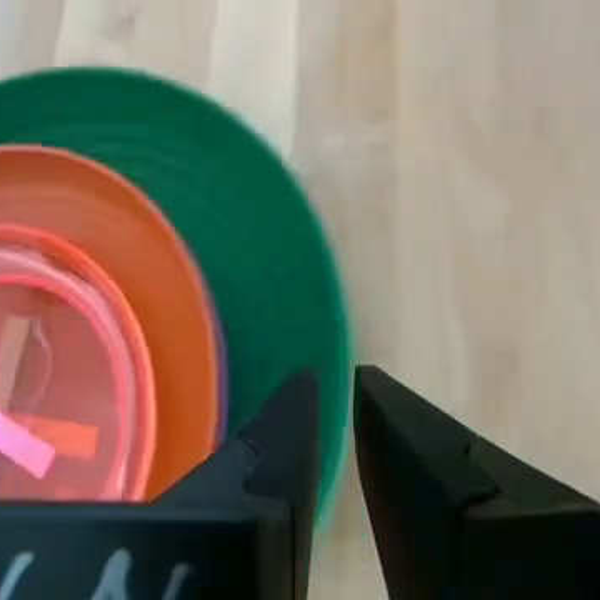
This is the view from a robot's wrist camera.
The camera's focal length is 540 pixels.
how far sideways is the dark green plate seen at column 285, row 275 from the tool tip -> Left by 0.011 m
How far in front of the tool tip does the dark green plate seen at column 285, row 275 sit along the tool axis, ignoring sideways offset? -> 0.092 m
